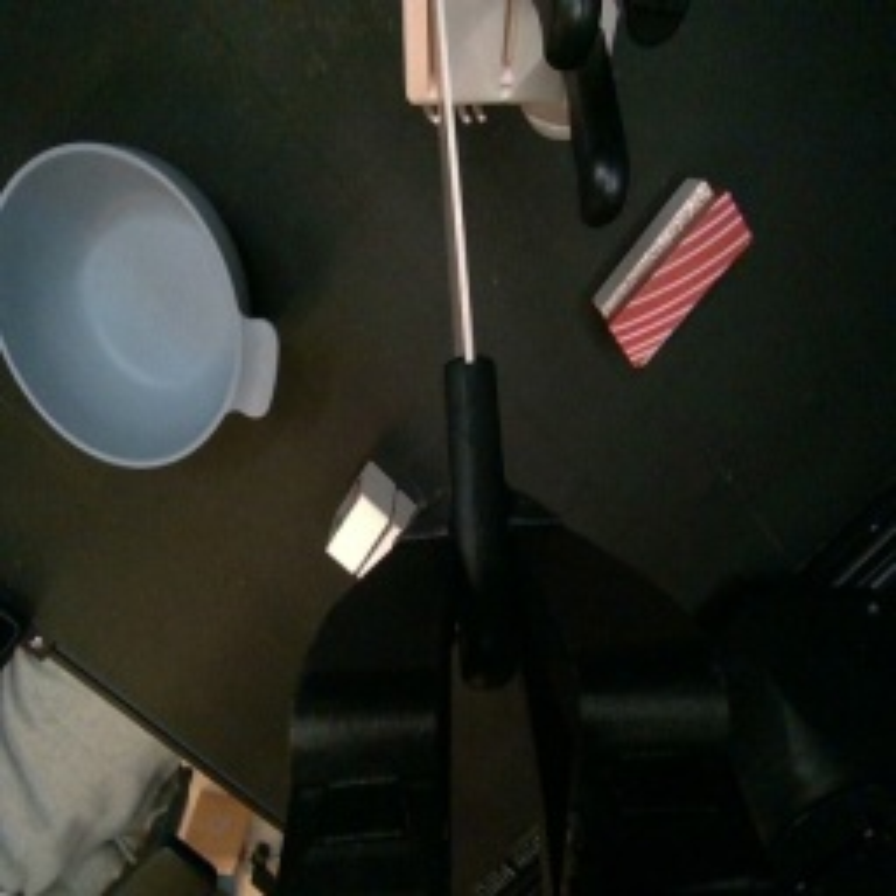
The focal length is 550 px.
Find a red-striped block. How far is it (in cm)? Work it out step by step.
Position in the image: (719, 236)
Edges: (663, 263), (700, 295)
Span in the image = √((700 − 663)² + (295 − 263)²) = 49 px
True span ≈ 2.4 cm
Distance from the camera = focal length × true span ÷ span in the image = 550 × 2.4 ÷ 49 = 26.9 cm
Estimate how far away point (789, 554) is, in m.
0.374
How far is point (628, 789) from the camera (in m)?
0.070
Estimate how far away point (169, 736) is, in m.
0.418
